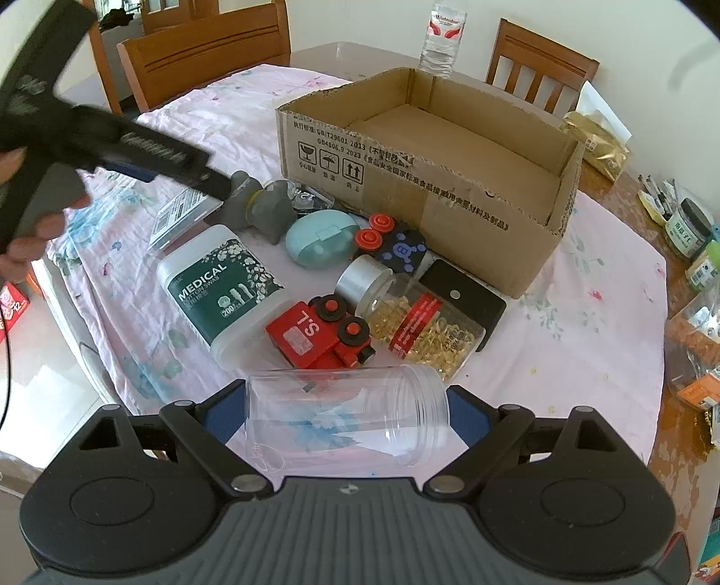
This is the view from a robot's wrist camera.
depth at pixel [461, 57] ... 99.6 centimeters.
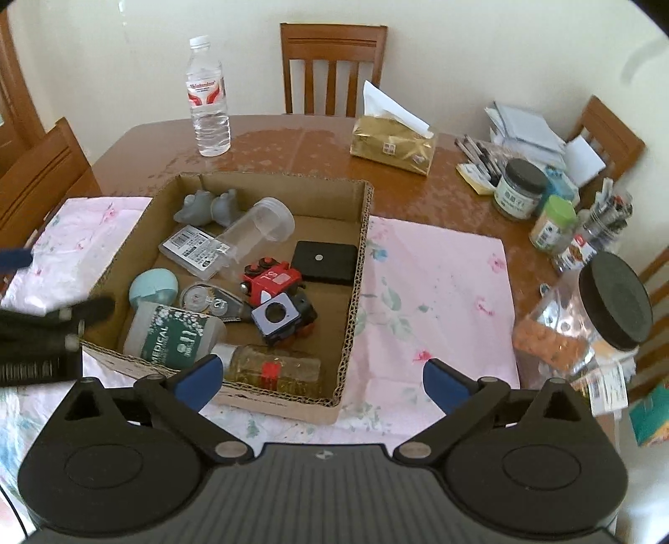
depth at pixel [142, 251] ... 31.5 centimeters.
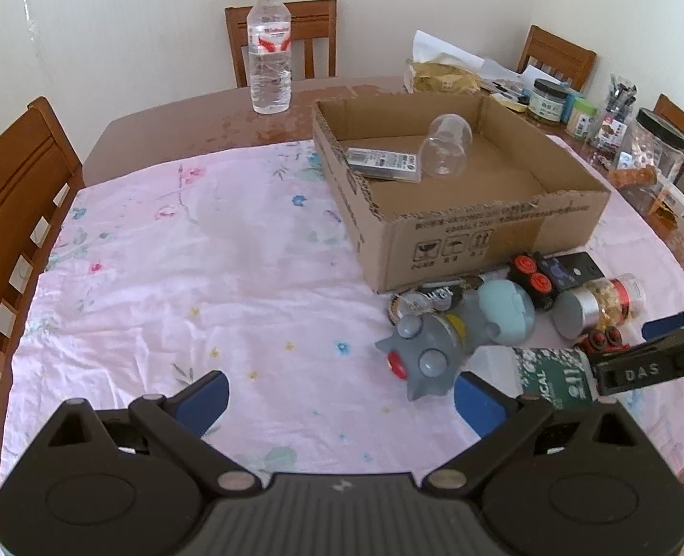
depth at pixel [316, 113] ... 35.4 centimeters.
